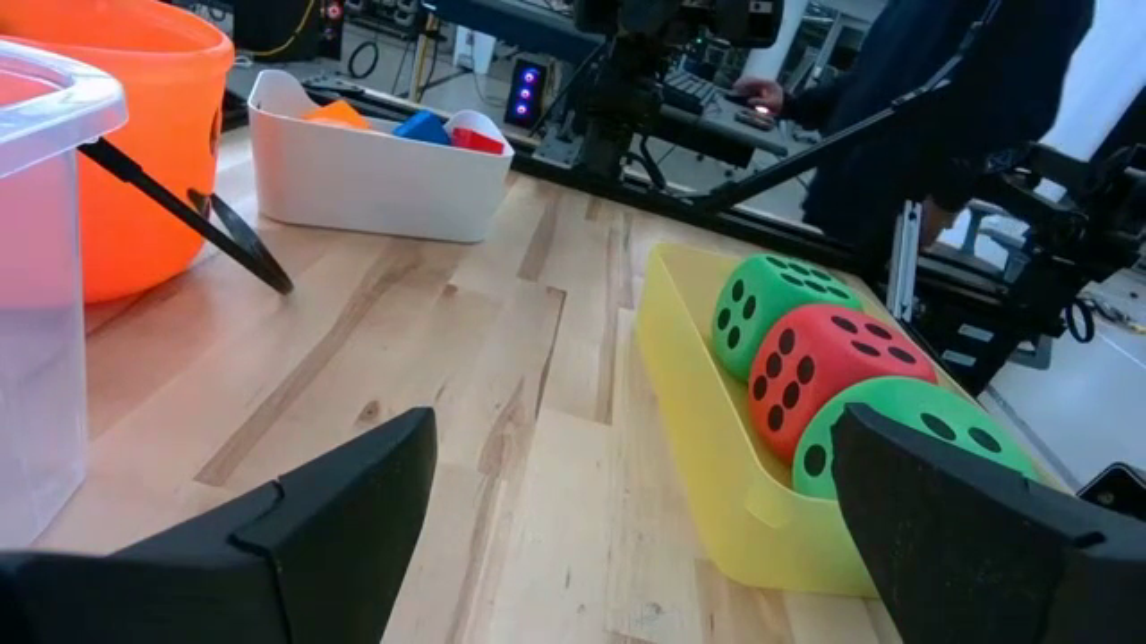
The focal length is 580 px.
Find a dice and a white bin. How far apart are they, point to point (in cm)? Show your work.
Dice: pixel (917, 403), depth ≈ 28.1 cm
White bin: pixel (355, 179), depth ≈ 43.7 cm
Gap across the image ≈ 36.6 cm
Depth gap = 43.7 − 28.1 = 15.6 cm
Distance = √(gap across the image² + depth gap²) = √(36.6² + 15.6²) = 39.8 cm
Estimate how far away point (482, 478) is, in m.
0.28
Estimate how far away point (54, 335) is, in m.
0.17
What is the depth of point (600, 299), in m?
0.48
